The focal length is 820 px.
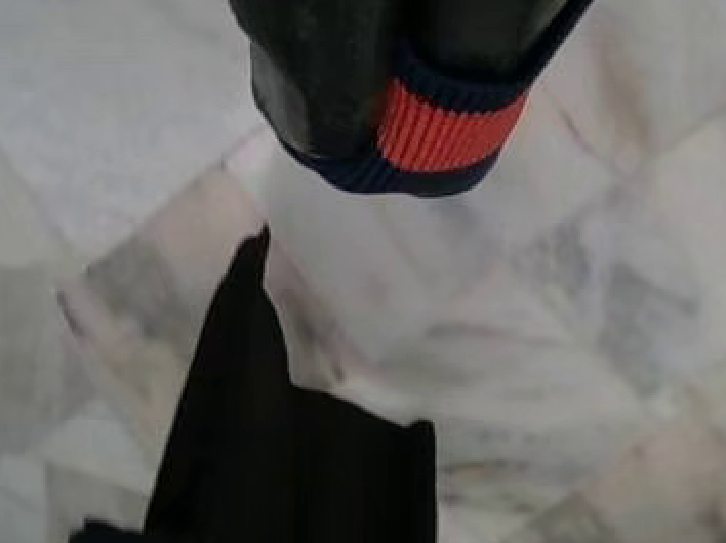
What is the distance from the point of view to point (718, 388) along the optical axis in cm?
94.4

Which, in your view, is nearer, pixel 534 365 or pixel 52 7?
pixel 52 7

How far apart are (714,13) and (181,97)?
51.0 centimetres

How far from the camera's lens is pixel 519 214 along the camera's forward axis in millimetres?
851

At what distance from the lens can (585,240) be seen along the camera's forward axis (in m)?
0.86

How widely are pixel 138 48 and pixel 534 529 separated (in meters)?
0.78

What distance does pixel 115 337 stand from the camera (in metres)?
1.00

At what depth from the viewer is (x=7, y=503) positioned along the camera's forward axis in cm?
121.0

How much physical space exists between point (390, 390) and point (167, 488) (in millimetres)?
489

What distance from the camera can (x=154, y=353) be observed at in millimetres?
1012

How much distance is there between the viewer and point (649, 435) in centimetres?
99.4

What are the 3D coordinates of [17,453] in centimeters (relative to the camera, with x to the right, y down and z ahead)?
(-47.7, 25.0, 114.8)

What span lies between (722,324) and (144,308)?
0.65m

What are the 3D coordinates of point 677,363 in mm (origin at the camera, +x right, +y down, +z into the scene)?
(351, 102, 931)

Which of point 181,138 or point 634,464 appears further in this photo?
point 634,464

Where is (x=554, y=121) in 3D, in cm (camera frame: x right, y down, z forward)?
(18.6, -14.6, 79.3)

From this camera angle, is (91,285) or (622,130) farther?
(91,285)

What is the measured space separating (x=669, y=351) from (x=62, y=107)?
70.5 centimetres

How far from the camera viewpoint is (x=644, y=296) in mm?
887

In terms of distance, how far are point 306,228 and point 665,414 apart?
0.47 meters

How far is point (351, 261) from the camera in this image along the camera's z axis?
0.90 metres
